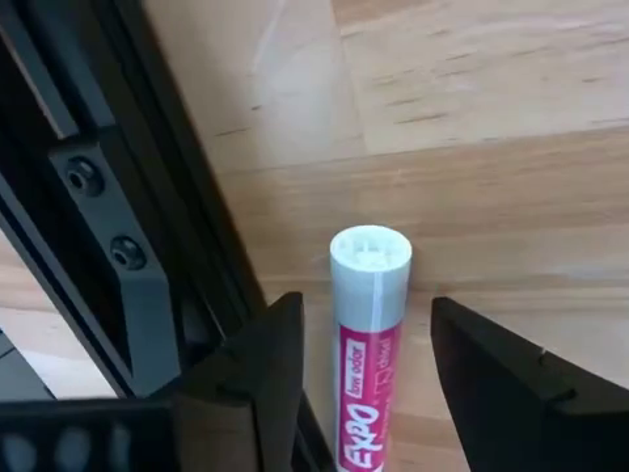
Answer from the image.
<question>Tell me the distance from the camera to the black frame rail at (x=135, y=249). [millimetres]</question>
<answer>Roughly 106 millimetres</answer>
<question>Under 200 millimetres from the camera, the spot at pixel (x=232, y=369)? Write 1 for yes and 0 for no.</question>
<answer>1</answer>
<question>Checking: how far is the pink-labelled marker at (x=368, y=327) from my camera right now, in millimetres?</question>
<answer>Roughly 97 millimetres</answer>
<question>Checking: how far is the spot at pixel (x=134, y=148) from my camera right now, in millimetres?</question>
<answer>Roughly 99 millimetres</answer>
<question>Camera-to-spot at pixel (x=518, y=123) range, in millimetres?</question>
<answer>Roughly 79 millimetres</answer>
<question>hey which is further back, the spot at pixel (x=181, y=137) or the spot at pixel (x=50, y=345)</question>
<answer>The spot at pixel (x=50, y=345)</answer>
<question>Let me check the distance from the pink-labelled marker at (x=368, y=327) to the spot at pixel (x=364, y=426). [millimetres]</question>
<answer>Roughly 38 millimetres</answer>
<question>the depth at the spot at pixel (x=85, y=202), in millimetres?</question>
<answer>Roughly 103 millimetres</answer>
